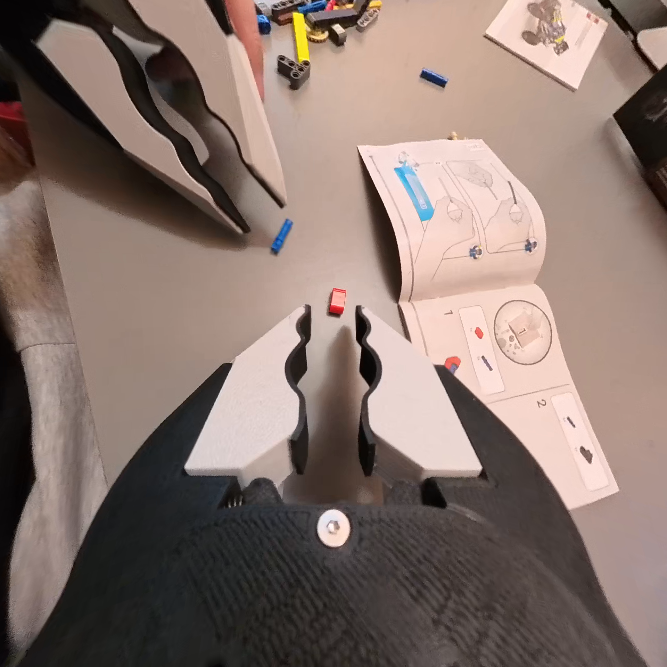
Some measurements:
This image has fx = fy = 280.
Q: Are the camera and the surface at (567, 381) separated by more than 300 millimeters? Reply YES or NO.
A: NO
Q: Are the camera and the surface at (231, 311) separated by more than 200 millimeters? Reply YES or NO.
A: NO
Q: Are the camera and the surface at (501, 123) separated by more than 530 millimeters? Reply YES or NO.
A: NO
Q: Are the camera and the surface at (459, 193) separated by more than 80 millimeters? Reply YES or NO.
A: YES
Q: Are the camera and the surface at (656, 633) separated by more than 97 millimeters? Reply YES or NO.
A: YES
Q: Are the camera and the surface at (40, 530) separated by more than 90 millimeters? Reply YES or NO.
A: YES
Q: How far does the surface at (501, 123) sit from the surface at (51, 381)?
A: Approximately 386 millimeters
